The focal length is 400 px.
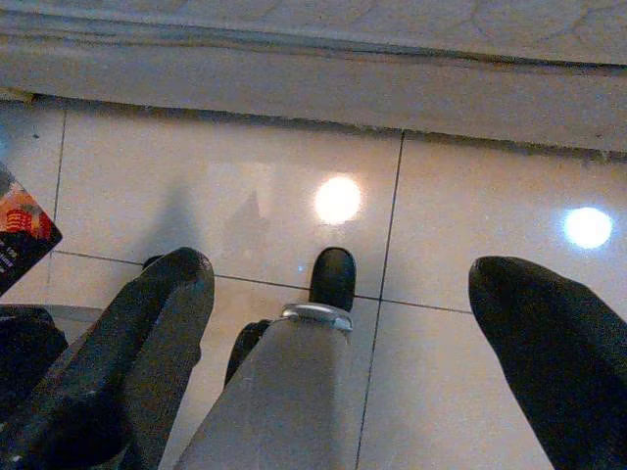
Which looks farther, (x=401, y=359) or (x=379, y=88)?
(x=401, y=359)

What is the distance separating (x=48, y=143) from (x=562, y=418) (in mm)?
789

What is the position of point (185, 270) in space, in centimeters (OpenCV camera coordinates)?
(-2.8, 0.8, 8.6)

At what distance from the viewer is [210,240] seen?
62.9 centimetres

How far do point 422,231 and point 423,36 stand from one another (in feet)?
1.099

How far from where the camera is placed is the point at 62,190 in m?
0.660

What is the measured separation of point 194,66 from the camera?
1.343ft

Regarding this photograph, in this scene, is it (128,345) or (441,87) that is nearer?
(128,345)

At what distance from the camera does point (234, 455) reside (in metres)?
0.138

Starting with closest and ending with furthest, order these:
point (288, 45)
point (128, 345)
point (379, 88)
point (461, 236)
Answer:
1. point (128, 345)
2. point (288, 45)
3. point (379, 88)
4. point (461, 236)

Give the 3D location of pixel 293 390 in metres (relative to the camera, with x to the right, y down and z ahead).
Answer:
(-0.010, 0.072, 0.180)

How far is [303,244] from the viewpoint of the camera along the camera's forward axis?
0.618 metres

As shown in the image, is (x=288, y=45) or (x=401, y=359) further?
(x=401, y=359)

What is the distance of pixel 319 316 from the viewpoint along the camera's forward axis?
0.375 metres

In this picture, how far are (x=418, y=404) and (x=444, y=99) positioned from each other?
1.431ft

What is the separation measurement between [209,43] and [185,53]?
0.123ft

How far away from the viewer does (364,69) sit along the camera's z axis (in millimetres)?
369

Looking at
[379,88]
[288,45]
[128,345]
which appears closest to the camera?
[128,345]

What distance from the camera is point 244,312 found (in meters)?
0.630

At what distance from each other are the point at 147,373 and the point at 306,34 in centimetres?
31.5

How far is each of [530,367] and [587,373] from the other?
17 millimetres

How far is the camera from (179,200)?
2.092 feet

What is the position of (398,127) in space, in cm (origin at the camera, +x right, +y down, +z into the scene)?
(11.9, -15.0, 56.7)
